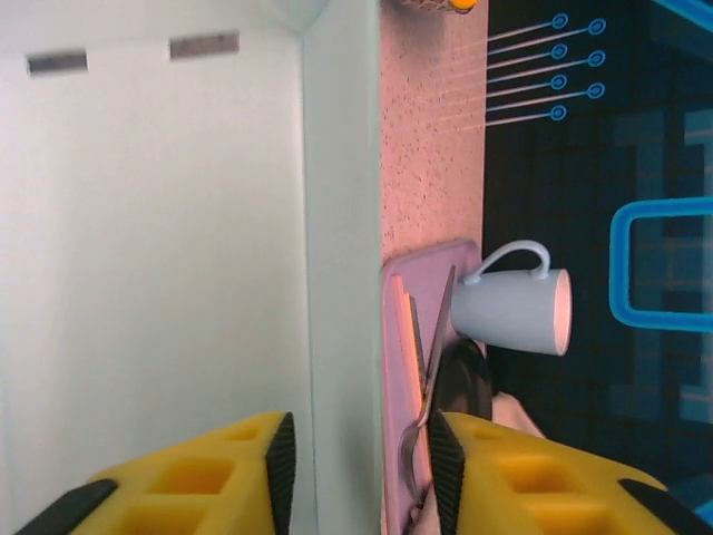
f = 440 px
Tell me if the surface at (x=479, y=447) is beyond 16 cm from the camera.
No.
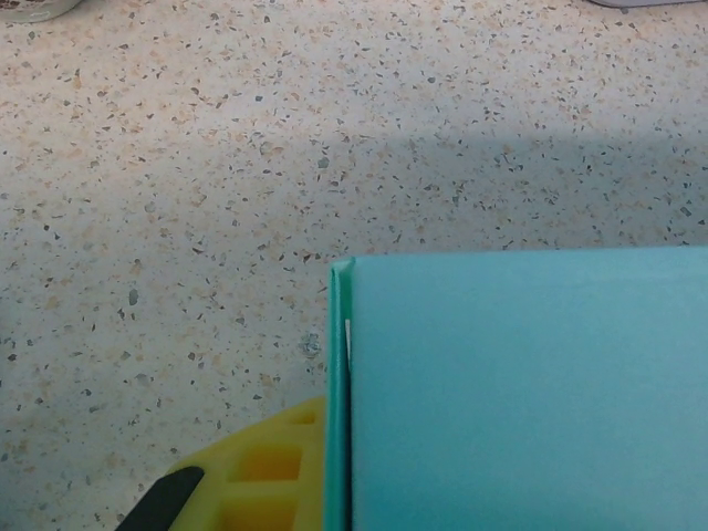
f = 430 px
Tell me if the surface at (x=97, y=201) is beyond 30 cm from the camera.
No.
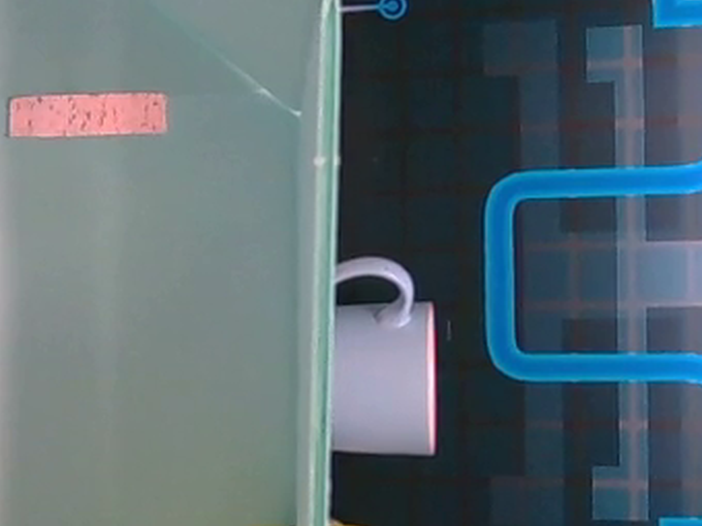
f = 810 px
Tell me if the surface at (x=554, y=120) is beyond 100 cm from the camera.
No.
